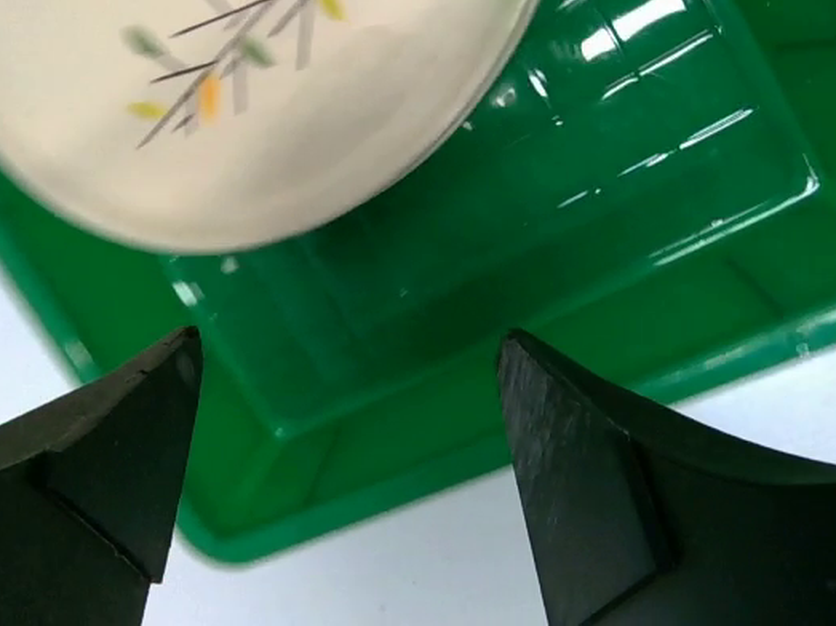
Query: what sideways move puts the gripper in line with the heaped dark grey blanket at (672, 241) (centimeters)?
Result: I can't answer that: there isn't a heaped dark grey blanket in the photo.
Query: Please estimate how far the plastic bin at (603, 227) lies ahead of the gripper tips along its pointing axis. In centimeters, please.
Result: Approx. 6.0 centimetres
